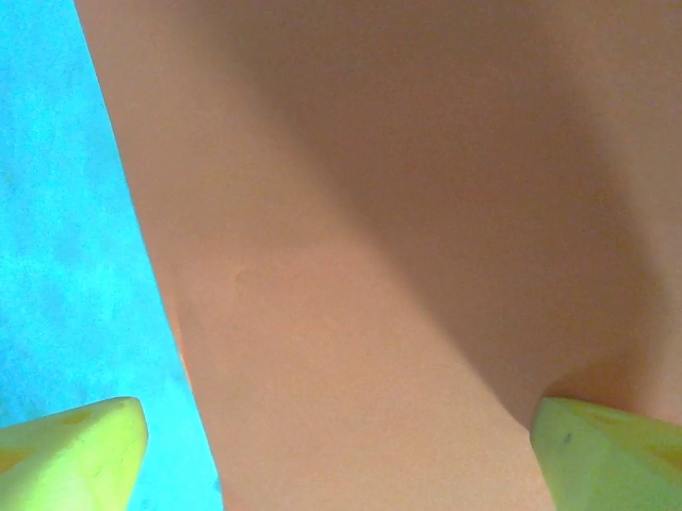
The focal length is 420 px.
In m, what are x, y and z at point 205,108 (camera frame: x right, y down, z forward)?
(-0.037, -0.041, 0.113)

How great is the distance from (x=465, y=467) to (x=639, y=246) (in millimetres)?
69

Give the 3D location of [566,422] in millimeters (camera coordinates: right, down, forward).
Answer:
(45, 33, 83)

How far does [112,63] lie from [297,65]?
2.72 inches

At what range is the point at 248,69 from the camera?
4.00 inches

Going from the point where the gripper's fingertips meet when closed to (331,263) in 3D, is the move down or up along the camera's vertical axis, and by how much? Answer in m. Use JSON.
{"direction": "up", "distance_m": 0.034}

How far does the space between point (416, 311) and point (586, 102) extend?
5.4 cm

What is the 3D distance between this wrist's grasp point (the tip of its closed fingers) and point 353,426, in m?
0.033

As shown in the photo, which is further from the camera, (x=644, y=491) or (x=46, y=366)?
(x=46, y=366)

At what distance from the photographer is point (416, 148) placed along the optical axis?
8.7 centimetres

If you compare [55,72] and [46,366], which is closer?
[55,72]

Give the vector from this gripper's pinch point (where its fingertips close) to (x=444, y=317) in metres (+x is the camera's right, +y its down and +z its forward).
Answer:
(0.023, -0.022, 0.003)

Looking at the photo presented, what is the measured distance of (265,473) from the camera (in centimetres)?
15.5

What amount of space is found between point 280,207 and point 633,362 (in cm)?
8.5

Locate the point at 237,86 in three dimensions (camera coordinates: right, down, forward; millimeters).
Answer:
(-26, -44, 105)

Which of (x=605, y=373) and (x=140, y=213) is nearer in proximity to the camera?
(x=605, y=373)

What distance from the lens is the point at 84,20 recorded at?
0.126 metres

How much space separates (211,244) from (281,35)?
64 millimetres

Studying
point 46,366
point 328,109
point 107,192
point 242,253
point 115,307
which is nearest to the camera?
point 328,109

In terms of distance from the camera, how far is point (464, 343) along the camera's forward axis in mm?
96

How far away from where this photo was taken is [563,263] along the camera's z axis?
80mm

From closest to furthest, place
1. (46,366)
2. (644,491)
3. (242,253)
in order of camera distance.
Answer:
1. (644,491)
2. (242,253)
3. (46,366)

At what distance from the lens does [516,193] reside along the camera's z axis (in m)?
0.080

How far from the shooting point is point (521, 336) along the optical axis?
0.088 m

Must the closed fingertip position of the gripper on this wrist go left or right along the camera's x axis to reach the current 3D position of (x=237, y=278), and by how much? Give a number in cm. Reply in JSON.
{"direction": "left", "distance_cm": 3.2}

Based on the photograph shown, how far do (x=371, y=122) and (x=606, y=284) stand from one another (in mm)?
56

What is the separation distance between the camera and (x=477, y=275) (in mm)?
89
